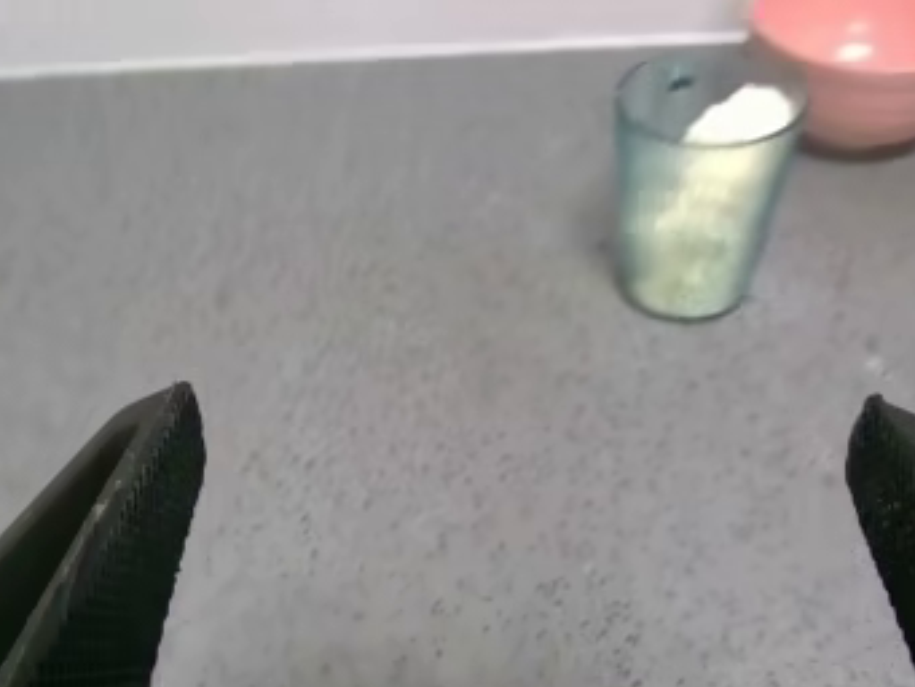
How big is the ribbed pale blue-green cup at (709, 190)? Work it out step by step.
True span: about 12.6 cm
Edges: (709, 57), (709, 318)
Apparent span = 318 - 57 = 261 px
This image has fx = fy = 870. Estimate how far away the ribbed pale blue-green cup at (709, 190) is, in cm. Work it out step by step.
Depth = focal length * true span / apparent span = 870 * 12.6 / 261 = 42.0 cm
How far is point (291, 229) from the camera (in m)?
0.537
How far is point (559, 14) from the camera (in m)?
0.632
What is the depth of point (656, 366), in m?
0.436
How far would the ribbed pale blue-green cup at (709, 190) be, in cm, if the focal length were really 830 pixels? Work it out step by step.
Depth = focal length * true span / apparent span = 830 * 12.6 / 261 = 40.1 cm
